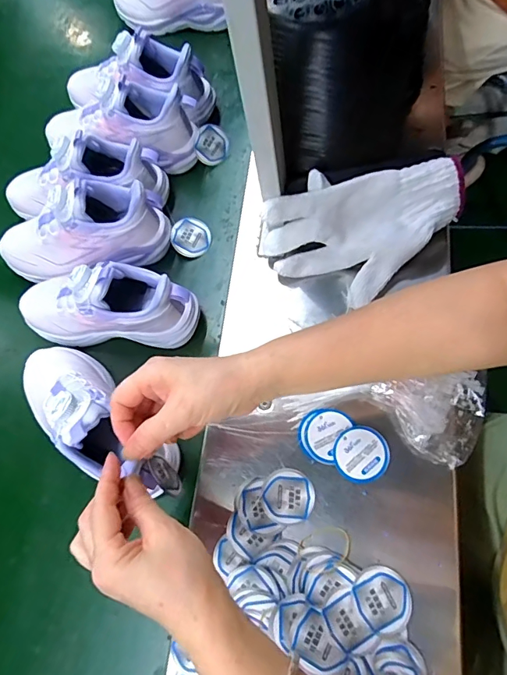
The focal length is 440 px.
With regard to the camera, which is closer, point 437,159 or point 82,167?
point 437,159

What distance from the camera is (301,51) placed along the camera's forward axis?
1.247 feet

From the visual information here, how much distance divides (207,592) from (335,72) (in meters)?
0.429

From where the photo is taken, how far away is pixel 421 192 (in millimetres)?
439

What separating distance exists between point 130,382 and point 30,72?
0.664 m

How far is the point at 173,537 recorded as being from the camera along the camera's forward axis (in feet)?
0.960

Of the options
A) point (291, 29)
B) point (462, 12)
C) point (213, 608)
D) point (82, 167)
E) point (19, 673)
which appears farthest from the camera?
point (462, 12)

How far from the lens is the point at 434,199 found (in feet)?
1.448

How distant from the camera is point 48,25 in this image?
0.757m

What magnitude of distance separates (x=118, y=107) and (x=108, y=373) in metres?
0.319

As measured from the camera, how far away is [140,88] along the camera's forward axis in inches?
21.58

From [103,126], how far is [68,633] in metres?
0.567

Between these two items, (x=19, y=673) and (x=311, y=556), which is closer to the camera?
(x=311, y=556)

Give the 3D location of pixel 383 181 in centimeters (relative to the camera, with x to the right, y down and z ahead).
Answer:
(13.0, -15.6, 43.7)

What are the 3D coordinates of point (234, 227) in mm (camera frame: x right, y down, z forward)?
(-24, -139, 550)

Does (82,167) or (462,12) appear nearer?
(82,167)

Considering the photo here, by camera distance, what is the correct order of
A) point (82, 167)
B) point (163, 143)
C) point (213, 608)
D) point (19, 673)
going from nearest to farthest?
point (213, 608) < point (19, 673) < point (82, 167) < point (163, 143)

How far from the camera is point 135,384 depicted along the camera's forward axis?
0.335 meters

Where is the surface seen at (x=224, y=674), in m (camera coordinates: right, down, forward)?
(-0.018, 0.204, 0.264)

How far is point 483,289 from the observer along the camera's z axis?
1.062ft

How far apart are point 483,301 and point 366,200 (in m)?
0.180

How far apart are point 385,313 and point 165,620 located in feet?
0.854

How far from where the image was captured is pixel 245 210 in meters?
0.649
